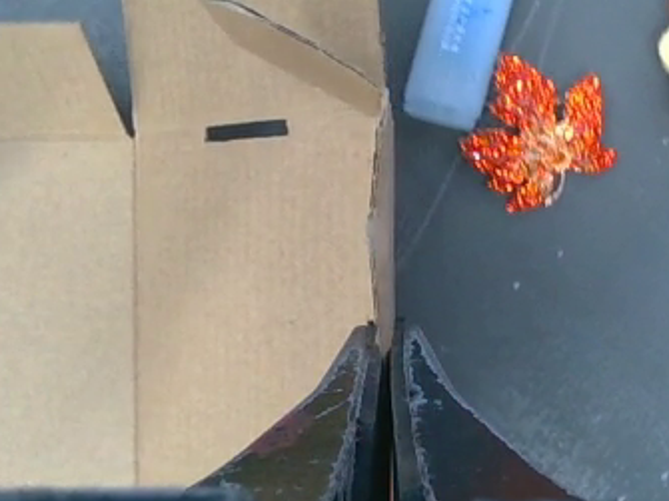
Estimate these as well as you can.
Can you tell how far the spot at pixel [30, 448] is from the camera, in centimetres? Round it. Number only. 23
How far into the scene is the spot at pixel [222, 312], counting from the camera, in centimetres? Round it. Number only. 21
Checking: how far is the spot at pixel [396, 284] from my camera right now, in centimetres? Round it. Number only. 24
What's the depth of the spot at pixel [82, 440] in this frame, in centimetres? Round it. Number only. 23
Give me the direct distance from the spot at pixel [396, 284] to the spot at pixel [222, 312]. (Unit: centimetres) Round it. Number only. 6
